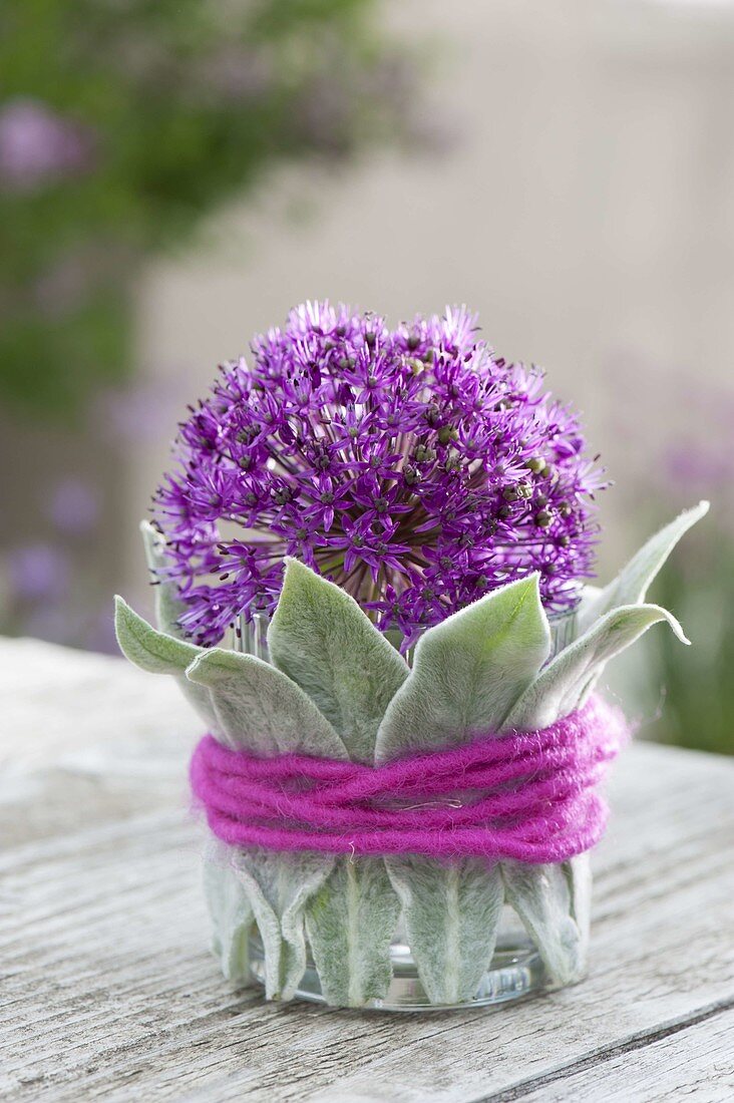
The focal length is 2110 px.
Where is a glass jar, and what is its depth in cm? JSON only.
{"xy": [512, 935], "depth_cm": 44.0}
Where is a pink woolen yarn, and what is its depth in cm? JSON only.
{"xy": [423, 795], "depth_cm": 42.6}
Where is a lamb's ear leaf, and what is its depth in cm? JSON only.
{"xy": [440, 718], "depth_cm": 42.2}
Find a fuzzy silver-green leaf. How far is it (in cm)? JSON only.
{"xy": [336, 657], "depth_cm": 41.8}
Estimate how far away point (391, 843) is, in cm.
42.4
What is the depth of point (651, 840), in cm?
55.7
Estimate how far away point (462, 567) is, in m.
0.42
